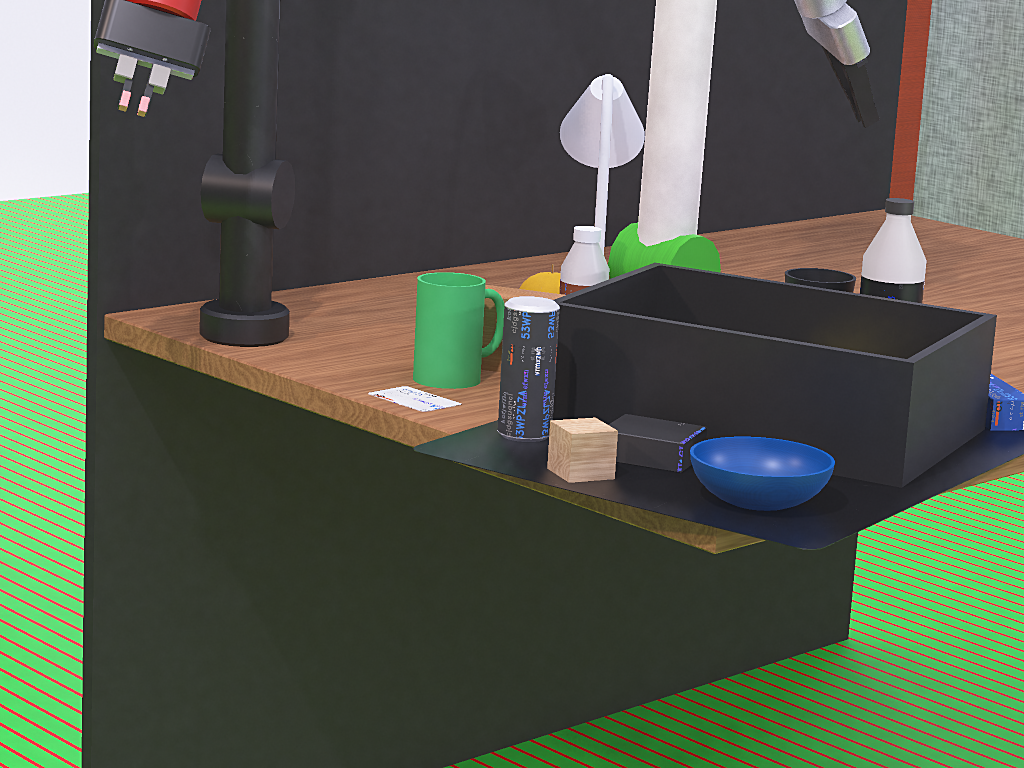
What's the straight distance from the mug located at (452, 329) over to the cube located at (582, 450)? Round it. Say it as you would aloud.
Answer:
one foot
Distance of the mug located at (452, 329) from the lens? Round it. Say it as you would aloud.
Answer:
eight feet
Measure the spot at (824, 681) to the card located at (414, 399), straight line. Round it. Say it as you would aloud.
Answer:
five feet
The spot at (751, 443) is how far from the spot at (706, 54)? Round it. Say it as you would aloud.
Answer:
two feet
